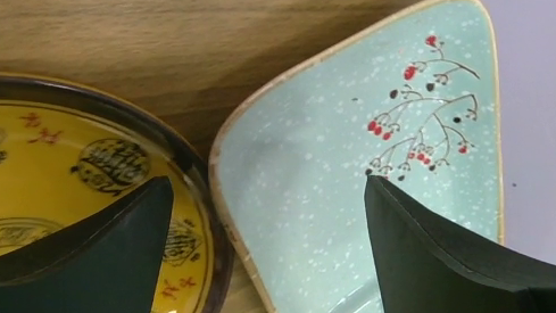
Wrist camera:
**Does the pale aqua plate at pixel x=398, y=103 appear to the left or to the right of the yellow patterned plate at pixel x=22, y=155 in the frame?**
right

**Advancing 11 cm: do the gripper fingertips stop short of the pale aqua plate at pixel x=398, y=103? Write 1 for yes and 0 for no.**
0

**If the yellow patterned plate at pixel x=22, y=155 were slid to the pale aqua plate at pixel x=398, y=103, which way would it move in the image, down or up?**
up

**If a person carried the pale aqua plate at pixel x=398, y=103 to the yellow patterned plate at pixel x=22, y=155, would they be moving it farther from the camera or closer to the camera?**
closer

